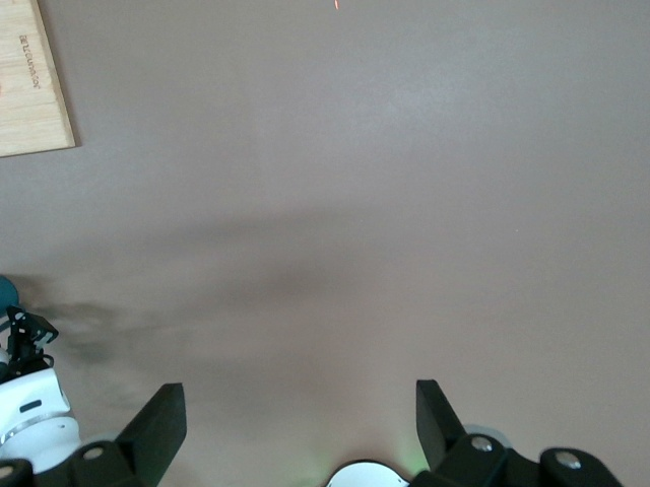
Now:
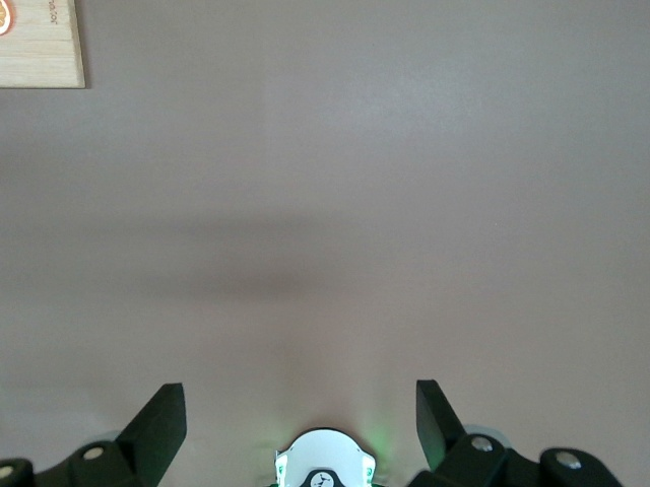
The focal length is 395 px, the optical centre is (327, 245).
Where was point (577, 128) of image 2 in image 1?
[592, 117]
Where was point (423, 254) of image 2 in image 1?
[441, 270]
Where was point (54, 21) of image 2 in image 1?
[36, 86]
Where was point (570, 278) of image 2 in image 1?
[604, 277]
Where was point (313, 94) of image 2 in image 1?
[305, 121]
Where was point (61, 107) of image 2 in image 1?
[55, 168]
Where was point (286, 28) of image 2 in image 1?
[269, 57]
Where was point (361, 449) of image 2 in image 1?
[402, 480]
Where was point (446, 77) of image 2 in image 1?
[443, 84]
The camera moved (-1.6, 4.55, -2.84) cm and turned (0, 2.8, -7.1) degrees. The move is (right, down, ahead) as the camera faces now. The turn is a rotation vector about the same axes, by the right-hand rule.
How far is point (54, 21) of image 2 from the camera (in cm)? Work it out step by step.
In image 1: (36, 86)
Lens distortion: small
With the camera's turn undone = (36, 86) rotated by (0, -2.8, 7.1) degrees = (28, 43)
Disparity in x = 28 - 54 = -26 px
Pixels from centre = 28 - 327 = -299 px
Depth = (focal length · move right - pixels from centre · move ahead) / disparity = (395 · (-1.6) - (-299) · (-2.84)) / (-26) = (-632 - 849.16) / (-26) = -1481.16 / (-26) = 57.0 cm
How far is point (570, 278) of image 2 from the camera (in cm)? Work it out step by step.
In image 1: (604, 277)
Lens distortion: small
With the camera's turn undone = (604, 277) rotated by (0, -2.8, 7.1) degrees = (570, 308)
Disparity in y = 308 - 278 = 30 px
Pixels from centre = 308 - 245 = 63 px
Depth = (focal length · move down - pixels from centre · move ahead) / disparity = (395 · 4.55 - 63 · (-2.84)) / 30 = (1797.25 - (-178.92)) / 30 = 1976.17 / 30 = 65.9 cm
